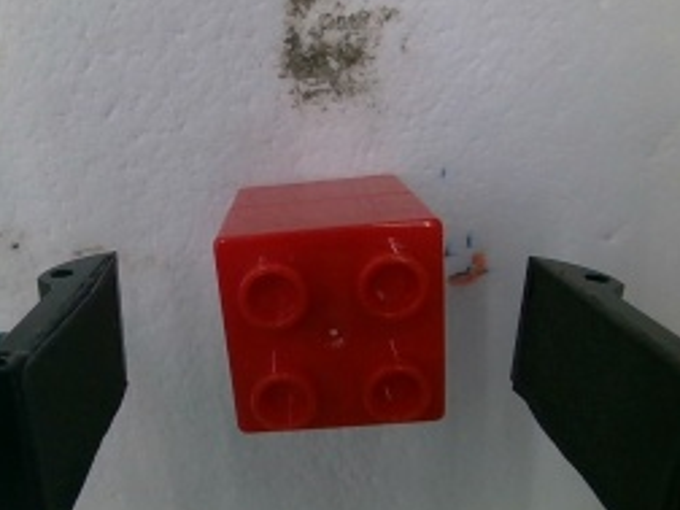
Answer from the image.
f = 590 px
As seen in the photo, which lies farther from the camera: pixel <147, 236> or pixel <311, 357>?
pixel <147, 236>
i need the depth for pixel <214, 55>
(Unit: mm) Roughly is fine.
108
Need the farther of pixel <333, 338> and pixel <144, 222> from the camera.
pixel <144, 222>
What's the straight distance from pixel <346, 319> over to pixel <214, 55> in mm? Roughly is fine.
59
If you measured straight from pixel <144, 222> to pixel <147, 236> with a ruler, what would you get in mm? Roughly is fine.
3
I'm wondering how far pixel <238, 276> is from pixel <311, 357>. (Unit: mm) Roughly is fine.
15
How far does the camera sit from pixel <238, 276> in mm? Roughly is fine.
78
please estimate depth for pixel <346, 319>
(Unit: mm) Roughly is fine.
80
